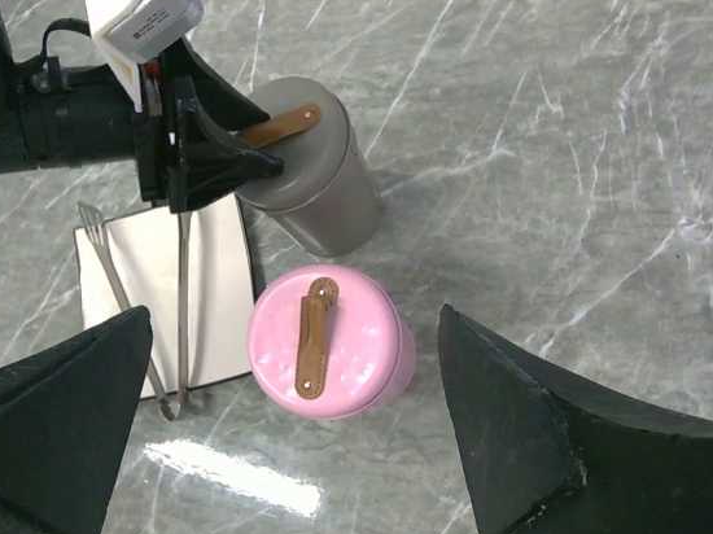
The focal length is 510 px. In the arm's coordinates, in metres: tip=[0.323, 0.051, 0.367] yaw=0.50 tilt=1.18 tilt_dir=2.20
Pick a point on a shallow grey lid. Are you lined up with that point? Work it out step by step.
Shallow grey lid: at (313, 154)
Going straight down, the gripper lands at: (396, 369)
Error right in the picture ≈ -0.050 m
Error up in the picture ≈ 0.153 m
Picture right, in the arm's axes = (cos(yaw), sin(yaw)) = (cos(0.50), sin(0.50)) = (0.878, 0.479)
Picture up, in the arm's axes = (-sin(yaw), cos(yaw)) = (-0.479, 0.878)
Move = error right × picture right + error up × picture up = -0.050 × (0.878, 0.479) + 0.153 × (-0.479, 0.878) = (-0.117, 0.110) m
Target = tip + move = (0.323, 0.051) + (-0.117, 0.110) = (0.206, 0.161) m
Distance to move = √((-0.117)² + 0.110²) = 0.161 m
Lined up (within 0.02 m)? 0.161 ≥ 0.02, so no
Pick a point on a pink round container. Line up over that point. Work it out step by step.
Pink round container: at (370, 370)
Going straight down, the gripper lands at: (396, 369)
Error right in the picture ≈ -0.015 m
Error up in the picture ≈ -0.001 m
Picture right, in the arm's axes = (cos(yaw), sin(yaw)) = (cos(0.50), sin(0.50)) = (0.878, 0.479)
Picture up, in the arm's axes = (-sin(yaw), cos(yaw)) = (-0.479, 0.878)
Move = error right × picture right + error up × picture up = -0.015 × (0.878, 0.479) + (-0.001) × (-0.479, 0.878) = (-0.013, -0.008) m
Target = tip + move = (0.323, 0.051) + (-0.013, -0.008) = (0.310, 0.043) m
Distance to move = √((-0.013)² + (-0.008)²) = 0.015 m
Already lined up (within 0.02 m)? 0.015 < 0.02, so yes
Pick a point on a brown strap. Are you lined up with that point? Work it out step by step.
Brown strap: at (313, 353)
Going straight down, the gripper lands at: (396, 369)
Error right in the picture ≈ -0.052 m
Error up in the picture ≈ 0.010 m
Picture right, in the arm's axes = (cos(yaw), sin(yaw)) = (cos(0.50), sin(0.50)) = (0.878, 0.479)
Picture up, in the arm's axes = (-sin(yaw), cos(yaw)) = (-0.479, 0.878)
Move = error right × picture right + error up × picture up = -0.052 × (0.878, 0.479) + 0.010 × (-0.479, 0.878) = (-0.050, -0.016) m
Target = tip + move = (0.323, 0.051) + (-0.050, -0.016) = (0.273, 0.035) m
Distance to move = √((-0.050)² + (-0.016)²) = 0.052 m
Lined up (within 0.02 m)? 0.052 ≥ 0.02, so no
